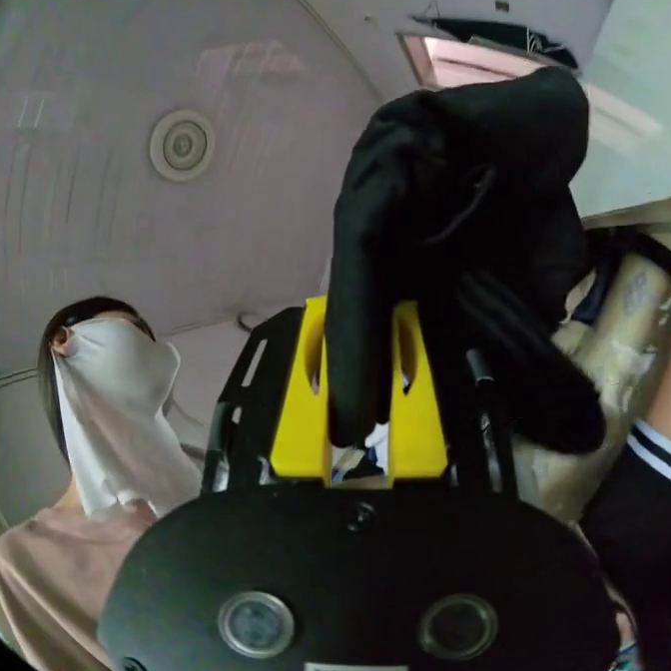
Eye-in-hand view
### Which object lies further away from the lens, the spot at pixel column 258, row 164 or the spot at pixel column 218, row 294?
the spot at pixel column 218, row 294

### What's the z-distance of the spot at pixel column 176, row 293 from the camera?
about 2.38 meters

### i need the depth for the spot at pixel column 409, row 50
about 1.60 meters

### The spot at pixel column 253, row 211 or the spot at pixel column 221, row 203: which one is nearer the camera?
the spot at pixel column 221, row 203

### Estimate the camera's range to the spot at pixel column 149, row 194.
about 1.61 meters

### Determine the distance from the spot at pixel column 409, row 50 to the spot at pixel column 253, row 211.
about 2.14 meters

